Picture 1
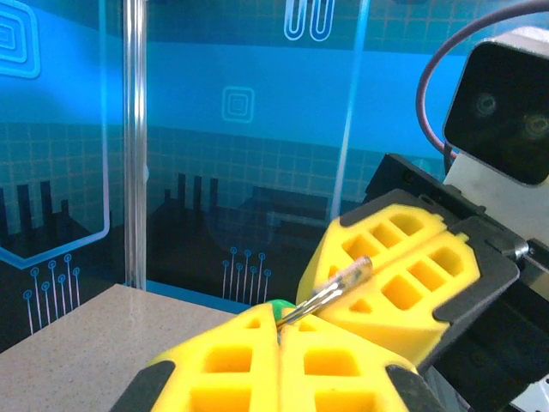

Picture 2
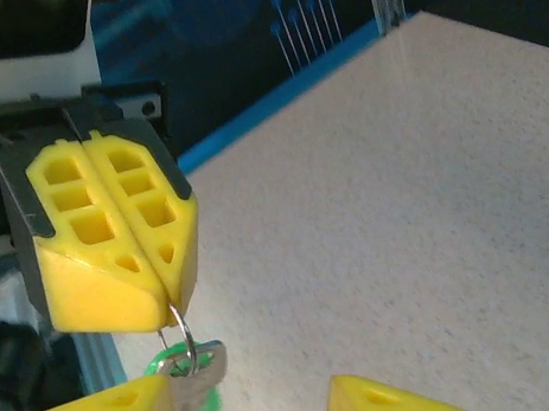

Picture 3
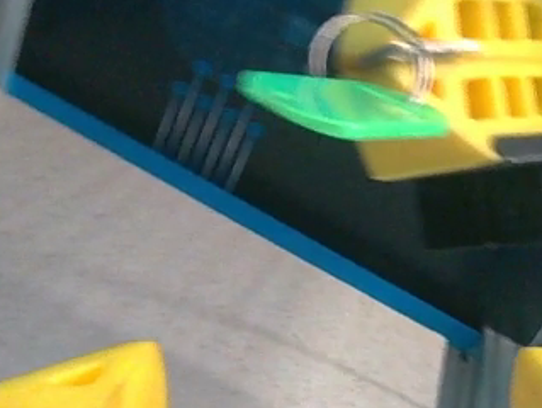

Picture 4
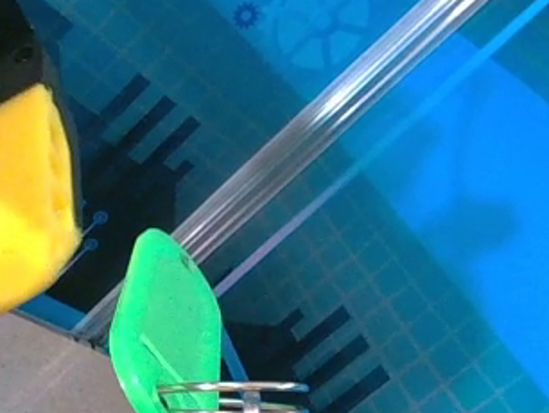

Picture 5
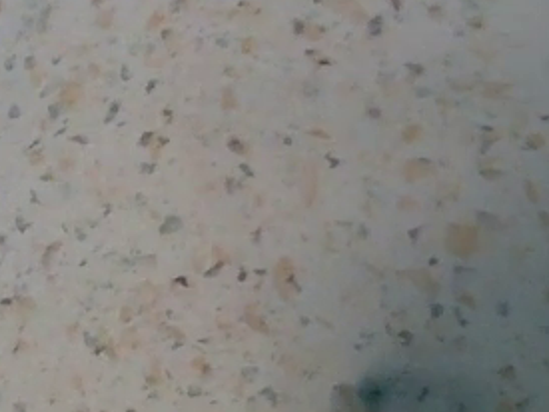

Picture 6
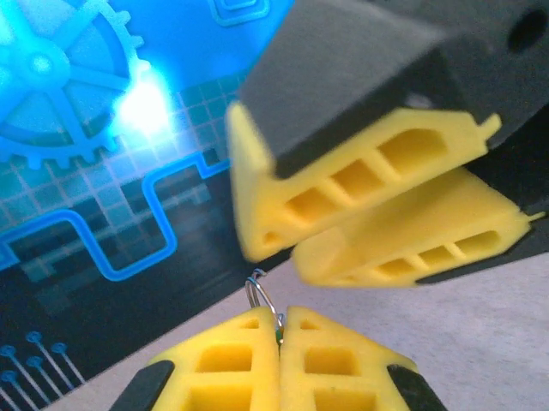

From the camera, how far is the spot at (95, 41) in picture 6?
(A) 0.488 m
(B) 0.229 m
(A) 0.488 m
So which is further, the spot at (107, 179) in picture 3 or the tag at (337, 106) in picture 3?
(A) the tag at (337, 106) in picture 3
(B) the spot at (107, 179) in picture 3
(B) the spot at (107, 179) in picture 3
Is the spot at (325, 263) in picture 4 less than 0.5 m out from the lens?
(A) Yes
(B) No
(B) No
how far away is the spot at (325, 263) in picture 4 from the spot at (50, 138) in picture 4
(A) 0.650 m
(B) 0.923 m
(A) 0.650 m
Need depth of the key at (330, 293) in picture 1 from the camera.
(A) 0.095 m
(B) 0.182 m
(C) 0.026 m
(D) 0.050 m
(A) 0.095 m
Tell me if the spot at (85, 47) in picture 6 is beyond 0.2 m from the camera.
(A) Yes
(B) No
(A) Yes
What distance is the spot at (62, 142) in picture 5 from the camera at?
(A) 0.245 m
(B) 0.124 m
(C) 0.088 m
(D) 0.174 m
(B) 0.124 m
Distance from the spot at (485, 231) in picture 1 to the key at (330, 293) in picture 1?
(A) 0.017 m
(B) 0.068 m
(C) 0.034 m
(B) 0.068 m
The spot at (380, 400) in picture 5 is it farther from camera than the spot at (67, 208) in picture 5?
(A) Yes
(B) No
(B) No
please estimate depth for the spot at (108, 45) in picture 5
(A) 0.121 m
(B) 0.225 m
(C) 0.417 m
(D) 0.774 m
(A) 0.121 m
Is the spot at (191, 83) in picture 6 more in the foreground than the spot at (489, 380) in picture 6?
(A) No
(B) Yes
(A) No
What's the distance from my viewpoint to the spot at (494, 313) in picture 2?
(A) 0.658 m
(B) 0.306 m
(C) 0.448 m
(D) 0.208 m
(C) 0.448 m
